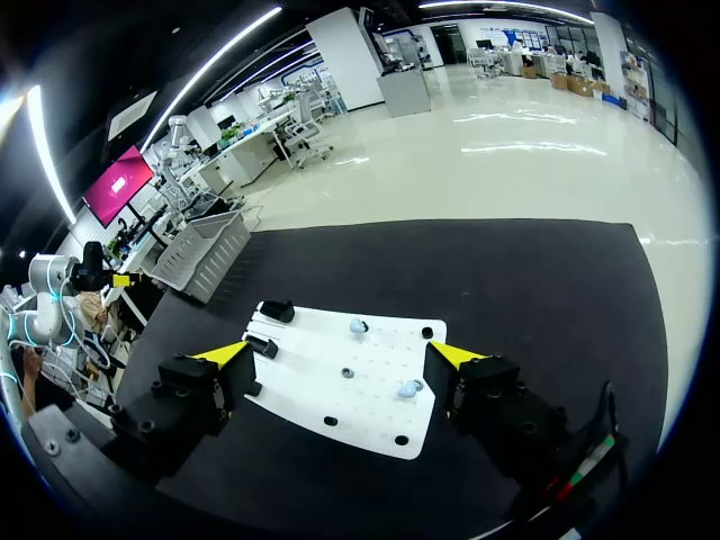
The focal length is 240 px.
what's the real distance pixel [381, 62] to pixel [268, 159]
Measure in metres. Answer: 3.242
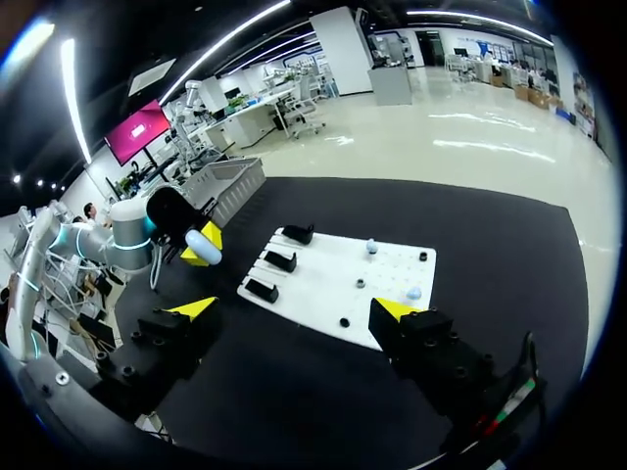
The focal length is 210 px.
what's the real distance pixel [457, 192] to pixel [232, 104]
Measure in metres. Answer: 4.663
